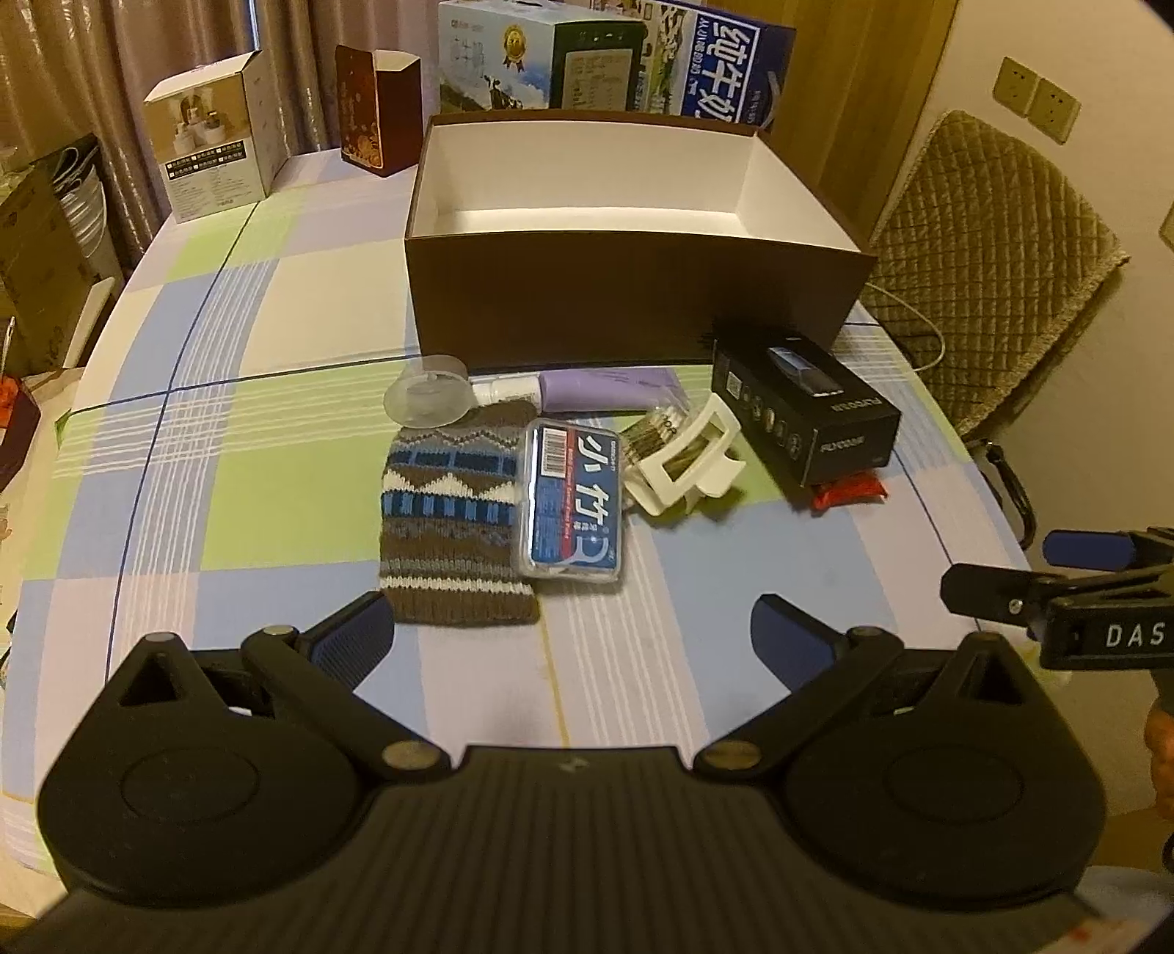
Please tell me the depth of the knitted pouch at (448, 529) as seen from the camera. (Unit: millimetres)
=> 291 millimetres.
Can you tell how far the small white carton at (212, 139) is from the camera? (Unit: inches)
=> 17.6 inches.
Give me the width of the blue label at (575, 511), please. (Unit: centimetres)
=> 4.9 centimetres.
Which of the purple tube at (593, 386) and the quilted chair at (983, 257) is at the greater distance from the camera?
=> The quilted chair.
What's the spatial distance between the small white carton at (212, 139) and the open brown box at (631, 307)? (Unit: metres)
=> 0.540 metres.
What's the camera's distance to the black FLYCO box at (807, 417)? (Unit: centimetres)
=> 30.2 centimetres.
